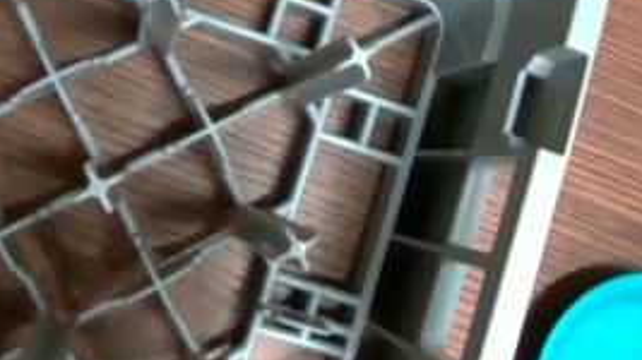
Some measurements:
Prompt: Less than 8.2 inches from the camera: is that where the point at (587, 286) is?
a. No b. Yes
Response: a.

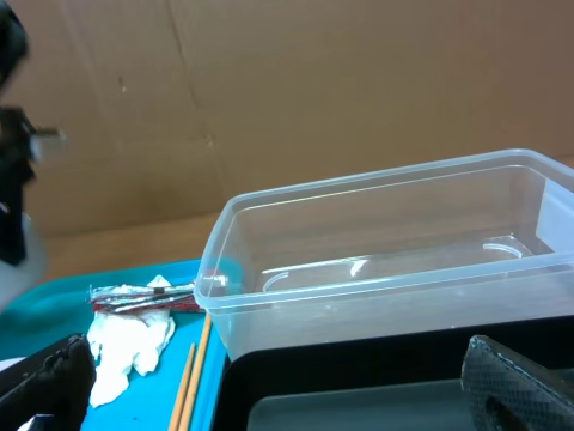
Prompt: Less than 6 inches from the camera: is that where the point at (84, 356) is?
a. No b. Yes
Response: b.

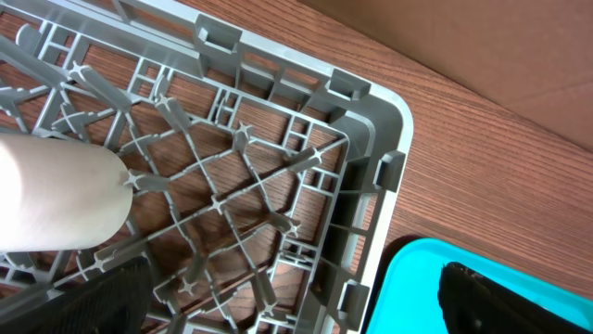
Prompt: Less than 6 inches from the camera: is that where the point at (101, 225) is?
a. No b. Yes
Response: a.

